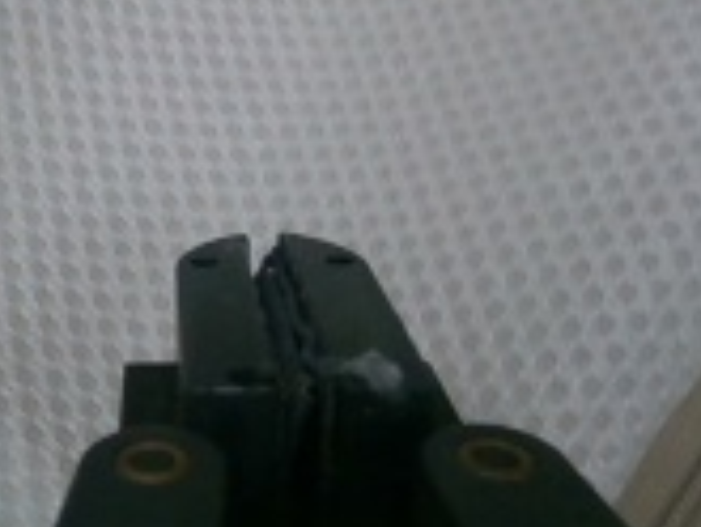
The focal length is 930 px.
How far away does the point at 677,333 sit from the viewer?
13.5 cm

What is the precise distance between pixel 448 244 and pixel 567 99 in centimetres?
3.3

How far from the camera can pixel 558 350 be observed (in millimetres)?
132

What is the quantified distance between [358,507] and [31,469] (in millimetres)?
48

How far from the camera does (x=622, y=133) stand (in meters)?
0.148

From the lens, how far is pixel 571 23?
6.36 inches

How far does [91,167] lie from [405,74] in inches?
2.10

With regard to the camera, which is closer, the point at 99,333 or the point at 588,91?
the point at 99,333

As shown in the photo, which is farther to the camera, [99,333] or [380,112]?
[380,112]

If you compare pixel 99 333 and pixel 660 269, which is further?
pixel 660 269

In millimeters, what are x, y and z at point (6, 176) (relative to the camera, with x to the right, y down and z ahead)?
(-52, -13, 133)

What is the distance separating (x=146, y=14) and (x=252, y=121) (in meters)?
0.027

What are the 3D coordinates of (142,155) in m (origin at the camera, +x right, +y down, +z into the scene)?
(-0.030, -0.016, 0.130)

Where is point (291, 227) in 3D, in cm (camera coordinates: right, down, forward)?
(-0.9, -0.5, 13.4)

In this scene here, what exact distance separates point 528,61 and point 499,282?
0.041 metres

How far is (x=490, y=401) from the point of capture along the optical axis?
0.422 ft

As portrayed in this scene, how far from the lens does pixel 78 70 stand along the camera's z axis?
14.0cm

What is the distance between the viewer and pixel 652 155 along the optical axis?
0.479 ft

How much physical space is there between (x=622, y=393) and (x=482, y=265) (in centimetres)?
2.5

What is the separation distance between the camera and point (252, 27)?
0.151 metres

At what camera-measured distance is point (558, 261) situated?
0.138m
